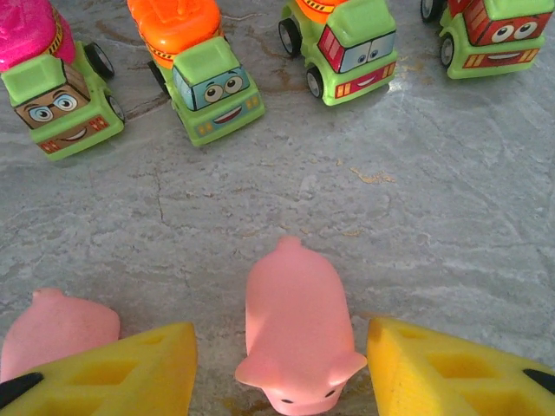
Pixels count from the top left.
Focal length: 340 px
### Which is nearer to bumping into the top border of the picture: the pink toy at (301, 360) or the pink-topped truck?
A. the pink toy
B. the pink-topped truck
B. the pink-topped truck

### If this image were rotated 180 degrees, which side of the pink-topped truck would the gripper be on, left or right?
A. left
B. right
A. left

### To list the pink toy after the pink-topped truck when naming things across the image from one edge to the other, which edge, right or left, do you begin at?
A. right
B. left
B. left

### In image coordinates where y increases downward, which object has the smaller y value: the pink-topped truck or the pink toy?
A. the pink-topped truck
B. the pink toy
A. the pink-topped truck

